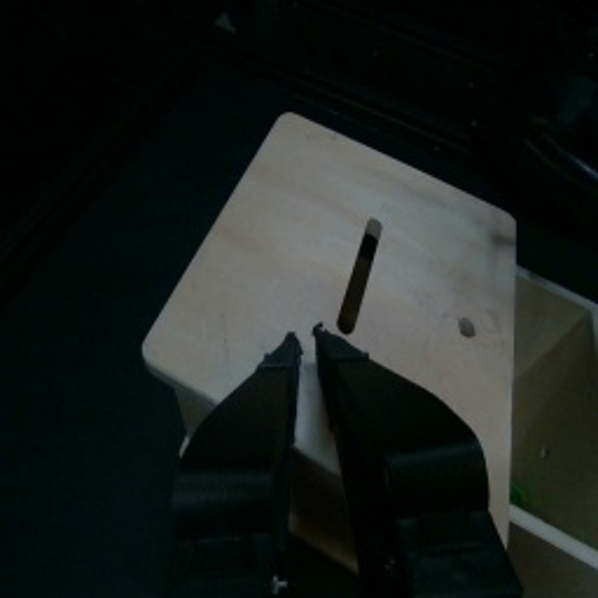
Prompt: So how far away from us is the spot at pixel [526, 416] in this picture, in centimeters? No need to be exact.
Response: 24 cm

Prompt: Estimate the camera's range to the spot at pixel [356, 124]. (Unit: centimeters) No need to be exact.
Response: 42 cm

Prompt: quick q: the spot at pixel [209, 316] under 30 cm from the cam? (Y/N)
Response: Y

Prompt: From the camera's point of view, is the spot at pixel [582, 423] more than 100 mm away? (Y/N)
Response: Y

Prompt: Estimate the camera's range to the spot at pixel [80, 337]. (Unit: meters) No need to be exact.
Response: 0.28 m

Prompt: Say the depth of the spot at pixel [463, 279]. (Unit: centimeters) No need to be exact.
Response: 17 cm

